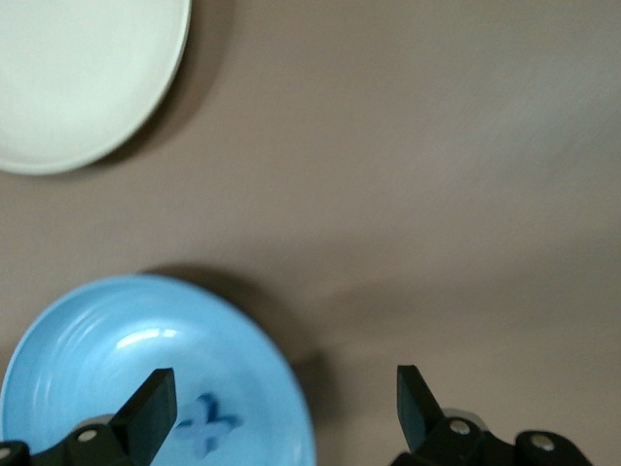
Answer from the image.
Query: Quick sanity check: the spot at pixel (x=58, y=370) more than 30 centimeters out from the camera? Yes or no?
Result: no
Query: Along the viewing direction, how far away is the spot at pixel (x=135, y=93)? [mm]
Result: Somewhere near 218 millimeters.
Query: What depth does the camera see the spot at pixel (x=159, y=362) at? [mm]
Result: Estimated at 231 millimeters.
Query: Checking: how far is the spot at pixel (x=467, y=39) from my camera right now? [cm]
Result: 19.7 centimeters, roughly.
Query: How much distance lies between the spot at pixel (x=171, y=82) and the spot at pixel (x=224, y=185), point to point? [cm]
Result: My estimate is 6.4 centimeters.
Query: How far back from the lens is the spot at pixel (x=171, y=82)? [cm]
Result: I'd estimate 21.2 centimeters.
